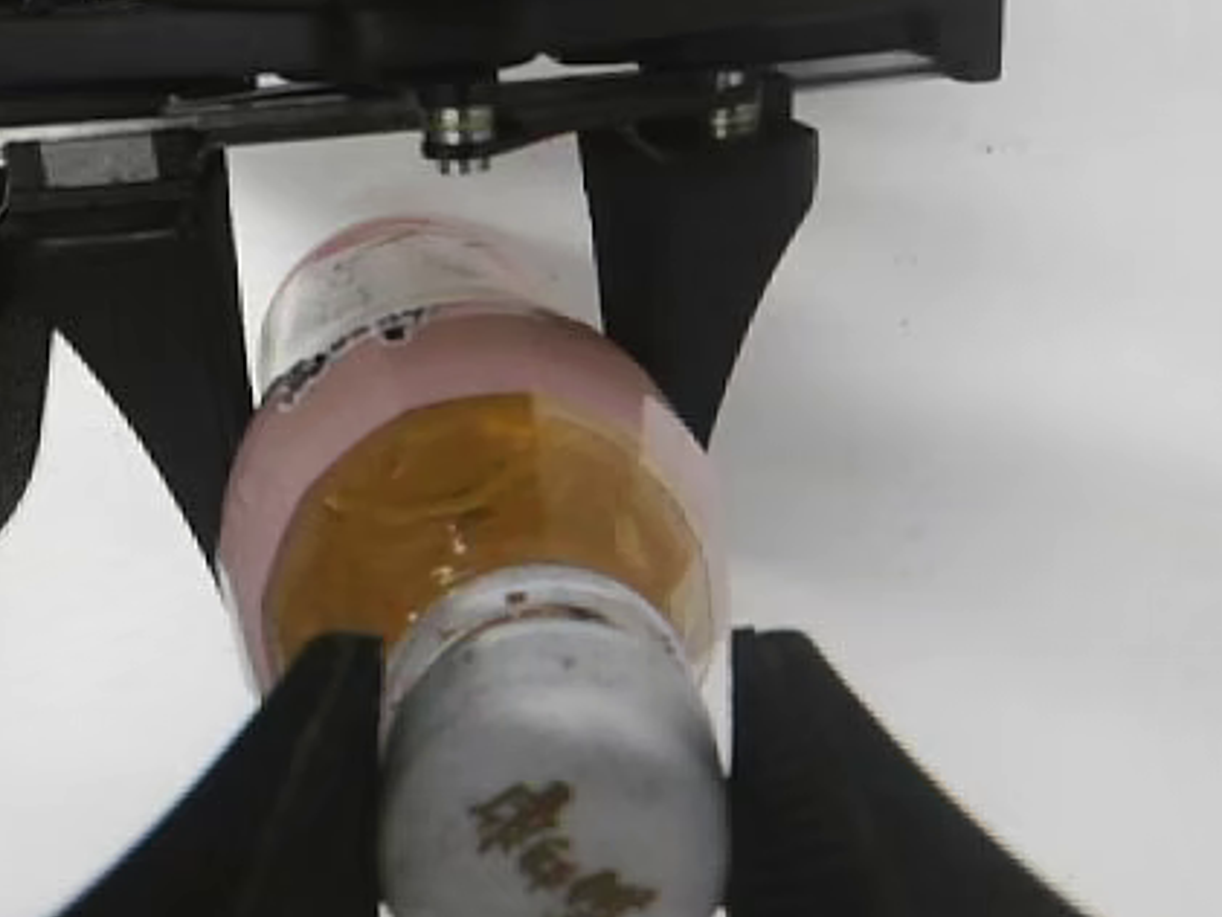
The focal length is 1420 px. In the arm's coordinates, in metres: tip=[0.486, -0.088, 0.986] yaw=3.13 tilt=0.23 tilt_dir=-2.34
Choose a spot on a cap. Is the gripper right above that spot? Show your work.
Cap: at (550, 816)
Spot straight below the gripper: (562, 746)
Gap right in the picture ≈ -0.003 m
Gap up in the picture ≈ -0.001 m
Picture right, in the arm's axes = (cos(yaw), sin(yaw)) = (cos(3.13), sin(3.13)) = (-1.000, 0.012)
Picture up, in the arm's axes = (-sin(yaw), cos(yaw)) = (-0.012, -1.000)
Move = gap right · picture right + gap up · picture up = -0.003 · (-1.000, 0.012) + (-0.001) · (-0.012, -1.000) = (0.003, 0.001) m
Goal = tip + move = (0.486, -0.088) + (0.003, 0.001) = (0.489, -0.087) m
Length of the move = √(0.003² + 0.001²) = 0.003 m
Lined up (within 0.02 m)? 0.003 < 0.02, so yes
